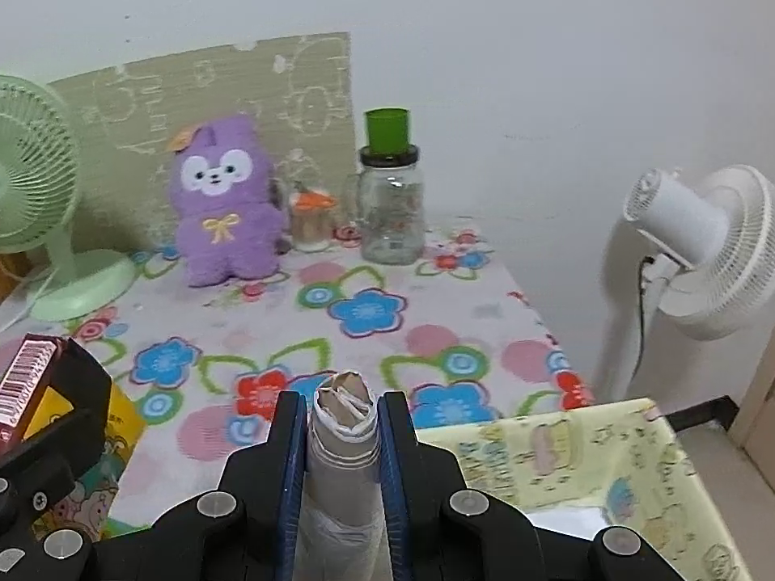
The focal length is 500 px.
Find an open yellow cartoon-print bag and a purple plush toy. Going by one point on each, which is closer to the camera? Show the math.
Open yellow cartoon-print bag: pixel (610, 473), depth ≈ 27.0 cm
Purple plush toy: pixel (226, 206), depth ≈ 59.7 cm
Comparison: 27.0 < 59.7
Closer: open yellow cartoon-print bag
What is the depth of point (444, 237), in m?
0.68
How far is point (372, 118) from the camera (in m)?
0.55
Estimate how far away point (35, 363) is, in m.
0.13
